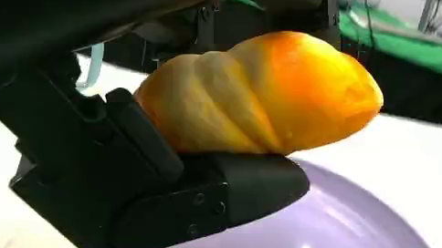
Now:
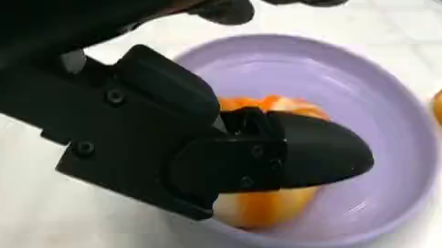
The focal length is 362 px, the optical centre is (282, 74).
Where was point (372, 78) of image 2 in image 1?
[384, 220]
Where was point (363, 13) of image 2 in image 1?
[380, 152]
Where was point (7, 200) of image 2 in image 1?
out of view
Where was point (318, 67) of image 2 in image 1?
[325, 198]
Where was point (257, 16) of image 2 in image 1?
hidden
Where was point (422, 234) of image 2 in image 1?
out of view
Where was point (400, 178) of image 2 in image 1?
out of view
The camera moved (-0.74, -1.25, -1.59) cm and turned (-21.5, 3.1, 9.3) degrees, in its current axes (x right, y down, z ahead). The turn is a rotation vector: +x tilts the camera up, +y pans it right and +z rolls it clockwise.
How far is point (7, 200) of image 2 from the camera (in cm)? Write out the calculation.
Same point in image 1: out of view, so can't triangulate
Depth by eye ~ 19.6 cm
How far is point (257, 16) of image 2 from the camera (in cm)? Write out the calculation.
Same point in image 1: hidden, so can't triangulate
Depth by eye ~ 41.8 cm
